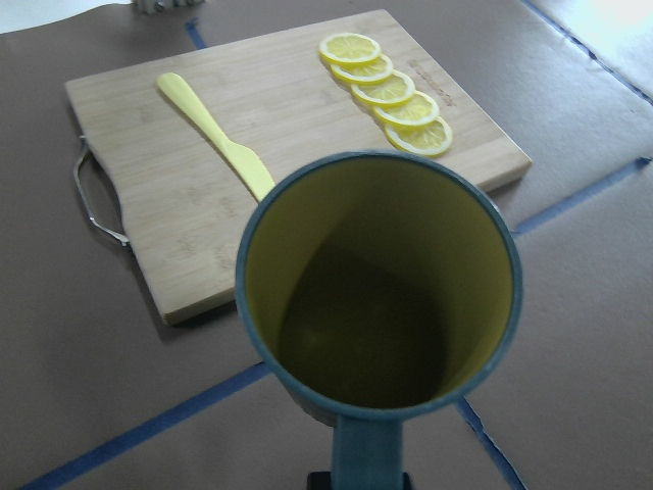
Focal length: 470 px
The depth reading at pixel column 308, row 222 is 15.6 cm.
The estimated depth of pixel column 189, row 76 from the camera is 41.8 cm.
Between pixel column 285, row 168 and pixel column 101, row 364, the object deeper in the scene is pixel column 285, row 168.
